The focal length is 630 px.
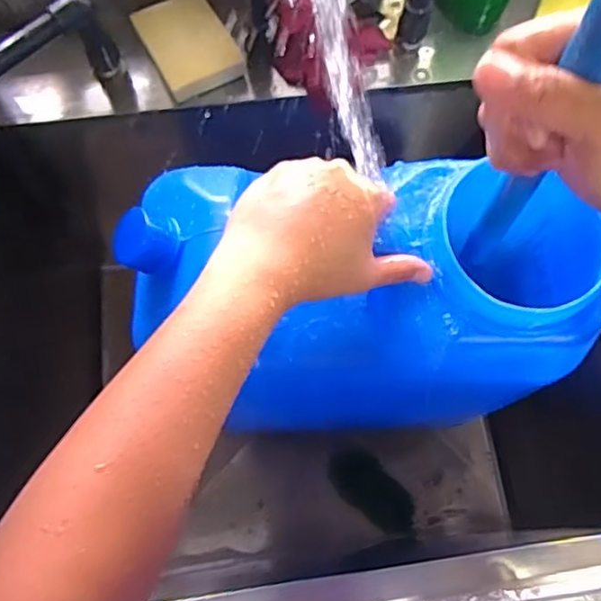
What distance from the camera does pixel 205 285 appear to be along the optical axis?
0.350 metres

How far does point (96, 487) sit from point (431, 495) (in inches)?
24.23

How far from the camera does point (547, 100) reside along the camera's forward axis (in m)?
0.235

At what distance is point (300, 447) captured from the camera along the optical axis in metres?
0.850

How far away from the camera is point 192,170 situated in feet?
1.481

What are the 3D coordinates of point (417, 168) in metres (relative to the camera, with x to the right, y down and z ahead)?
(0.083, -0.094, 0.442)

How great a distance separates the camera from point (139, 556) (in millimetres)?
292

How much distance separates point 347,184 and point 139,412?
6.52 inches

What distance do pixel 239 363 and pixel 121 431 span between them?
68 millimetres

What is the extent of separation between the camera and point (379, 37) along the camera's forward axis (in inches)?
24.18

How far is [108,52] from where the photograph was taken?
1.928 feet

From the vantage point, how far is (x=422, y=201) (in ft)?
1.410

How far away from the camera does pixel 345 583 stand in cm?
71.8

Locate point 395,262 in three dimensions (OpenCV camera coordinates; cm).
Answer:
(5.9, -2.5, 39.2)

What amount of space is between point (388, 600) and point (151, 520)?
495mm

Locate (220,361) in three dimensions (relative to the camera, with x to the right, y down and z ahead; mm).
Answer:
(-41, 31, 329)

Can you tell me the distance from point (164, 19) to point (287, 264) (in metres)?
0.367
